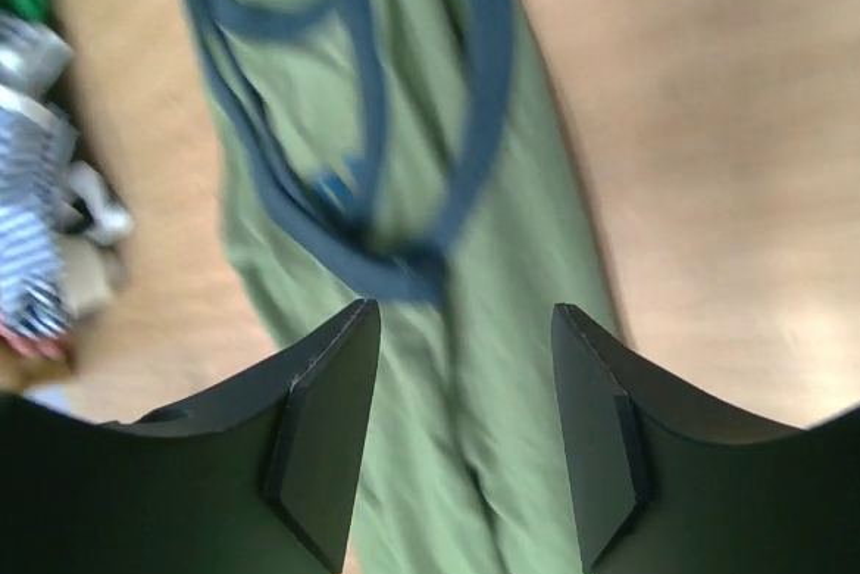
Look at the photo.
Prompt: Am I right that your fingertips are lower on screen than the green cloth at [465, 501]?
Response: no

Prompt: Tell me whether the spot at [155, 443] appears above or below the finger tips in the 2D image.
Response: below

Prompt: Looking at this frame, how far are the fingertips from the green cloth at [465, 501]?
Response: 16.0 cm

